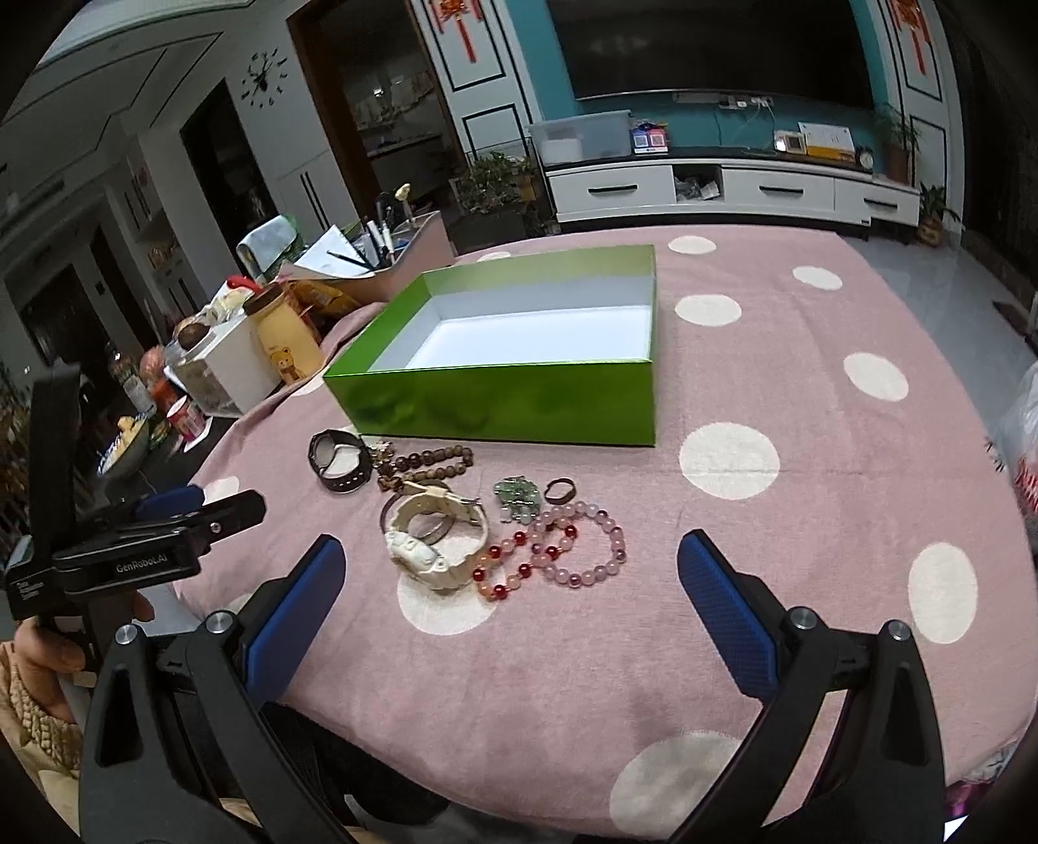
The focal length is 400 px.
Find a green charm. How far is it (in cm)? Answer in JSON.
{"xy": [517, 493], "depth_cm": 26.1}
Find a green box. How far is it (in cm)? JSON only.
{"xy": [535, 347], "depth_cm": 39.8}
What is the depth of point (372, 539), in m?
0.28
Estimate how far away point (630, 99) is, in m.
1.47
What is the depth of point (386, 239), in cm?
58.1
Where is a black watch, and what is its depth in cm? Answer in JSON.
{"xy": [322, 446], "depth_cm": 34.8}
